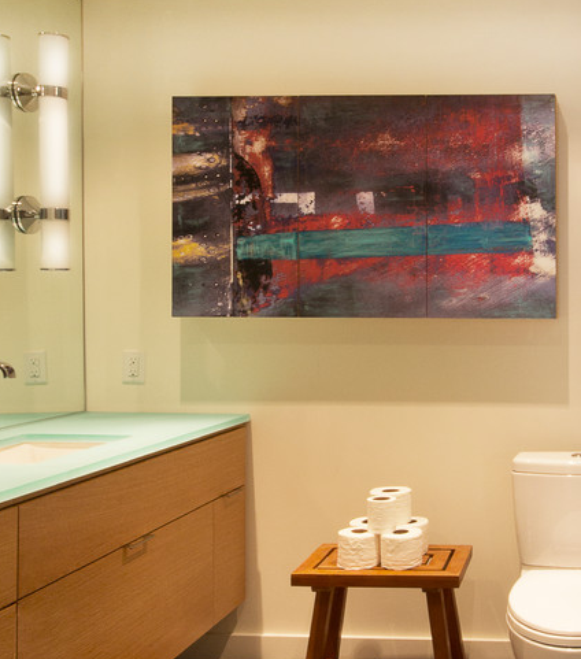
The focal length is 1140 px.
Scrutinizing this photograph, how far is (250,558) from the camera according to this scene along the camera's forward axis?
3.80 m

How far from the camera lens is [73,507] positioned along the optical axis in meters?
2.44

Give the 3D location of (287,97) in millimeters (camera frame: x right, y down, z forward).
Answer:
(-11, -732, 3633)

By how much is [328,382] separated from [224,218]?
0.63 metres

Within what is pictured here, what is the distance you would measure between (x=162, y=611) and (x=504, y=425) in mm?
1296

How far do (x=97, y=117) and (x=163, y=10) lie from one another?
16.4 inches

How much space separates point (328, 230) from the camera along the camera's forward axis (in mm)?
3610

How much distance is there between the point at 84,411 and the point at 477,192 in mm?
1496

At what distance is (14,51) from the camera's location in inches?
129

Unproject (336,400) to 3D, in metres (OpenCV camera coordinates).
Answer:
(0.15, 0.23, 3.75)

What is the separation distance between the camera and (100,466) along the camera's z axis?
260cm

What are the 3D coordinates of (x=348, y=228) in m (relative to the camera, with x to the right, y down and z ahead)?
(0.18, -0.32, 3.60)

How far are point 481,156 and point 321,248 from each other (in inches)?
22.5

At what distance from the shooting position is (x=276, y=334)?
3.78 meters

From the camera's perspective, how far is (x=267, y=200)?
143 inches

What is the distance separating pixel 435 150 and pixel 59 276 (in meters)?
1.25

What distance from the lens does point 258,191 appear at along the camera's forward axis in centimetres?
365

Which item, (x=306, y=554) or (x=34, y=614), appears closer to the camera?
(x=34, y=614)

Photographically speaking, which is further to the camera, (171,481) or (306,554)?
(306,554)

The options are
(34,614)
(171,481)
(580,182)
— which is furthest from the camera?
(580,182)

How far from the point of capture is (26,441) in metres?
3.07

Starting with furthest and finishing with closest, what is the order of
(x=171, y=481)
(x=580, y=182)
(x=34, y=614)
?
1. (x=580, y=182)
2. (x=171, y=481)
3. (x=34, y=614)

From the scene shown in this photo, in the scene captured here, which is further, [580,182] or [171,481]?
[580,182]
